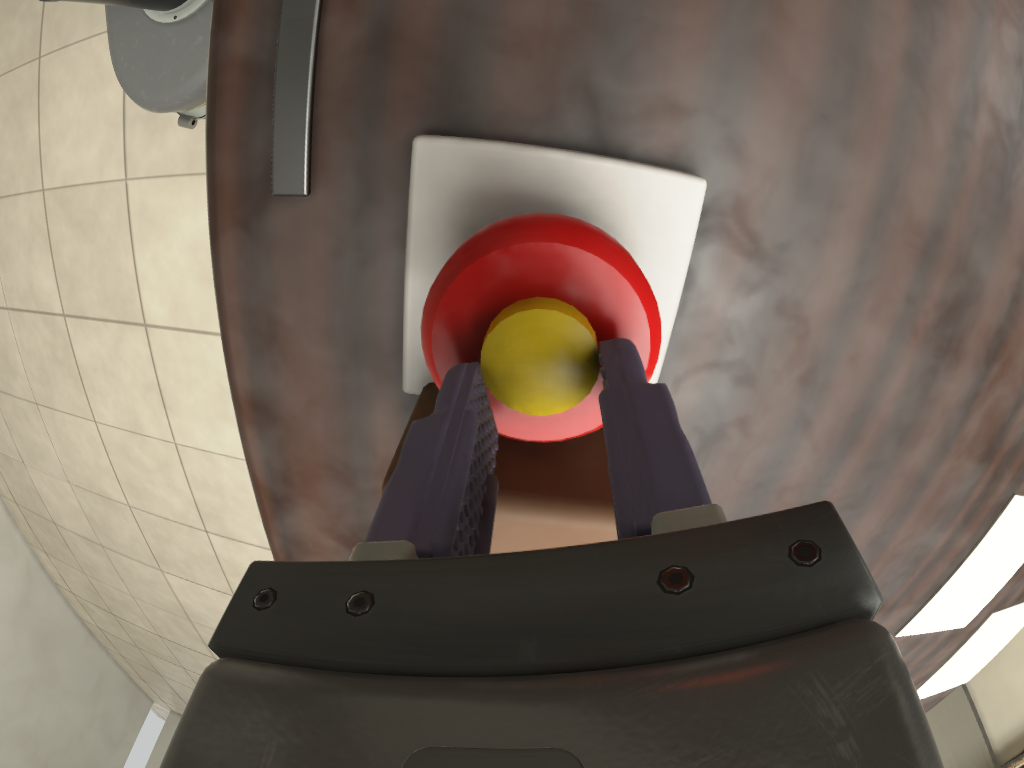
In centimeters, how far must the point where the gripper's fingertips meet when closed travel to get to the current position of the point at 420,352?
8.9

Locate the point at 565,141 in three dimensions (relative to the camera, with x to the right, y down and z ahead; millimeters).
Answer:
(22, -100, 186)

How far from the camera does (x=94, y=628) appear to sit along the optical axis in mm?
2307

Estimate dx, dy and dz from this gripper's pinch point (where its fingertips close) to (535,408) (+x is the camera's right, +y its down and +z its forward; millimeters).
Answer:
(-3, 6, -2)

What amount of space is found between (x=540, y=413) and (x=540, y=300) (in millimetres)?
35

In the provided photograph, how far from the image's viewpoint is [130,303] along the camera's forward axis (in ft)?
3.451

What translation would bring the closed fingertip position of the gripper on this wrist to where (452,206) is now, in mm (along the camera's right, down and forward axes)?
(-35, -73, 36)

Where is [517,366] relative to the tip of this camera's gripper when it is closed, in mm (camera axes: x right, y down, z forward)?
(-9, -7, -10)

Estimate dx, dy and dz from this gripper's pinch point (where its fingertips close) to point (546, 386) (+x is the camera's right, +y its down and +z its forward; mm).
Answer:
(0, -1, -8)

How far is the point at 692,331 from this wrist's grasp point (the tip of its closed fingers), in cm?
10.7

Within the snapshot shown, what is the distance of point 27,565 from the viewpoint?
1.842 meters

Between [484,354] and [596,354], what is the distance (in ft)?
0.108

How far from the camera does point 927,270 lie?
19.4 cm

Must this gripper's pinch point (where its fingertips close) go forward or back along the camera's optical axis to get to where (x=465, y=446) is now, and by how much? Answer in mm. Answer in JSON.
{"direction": "back", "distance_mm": 41}

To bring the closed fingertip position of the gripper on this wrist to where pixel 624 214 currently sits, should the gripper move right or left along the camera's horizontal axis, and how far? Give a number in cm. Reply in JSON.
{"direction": "right", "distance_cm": 3.4}

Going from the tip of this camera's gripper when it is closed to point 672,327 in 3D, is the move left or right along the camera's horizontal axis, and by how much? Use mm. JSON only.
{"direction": "right", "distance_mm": 60}

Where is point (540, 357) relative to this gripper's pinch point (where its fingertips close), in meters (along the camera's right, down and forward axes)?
(-0.002, -0.010, -0.012)

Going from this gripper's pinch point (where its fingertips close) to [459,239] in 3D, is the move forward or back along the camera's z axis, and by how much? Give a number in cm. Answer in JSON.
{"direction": "forward", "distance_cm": 4.2}

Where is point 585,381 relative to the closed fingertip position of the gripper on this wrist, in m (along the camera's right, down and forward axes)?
(0.011, -0.003, -0.008)

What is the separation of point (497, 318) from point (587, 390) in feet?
0.114
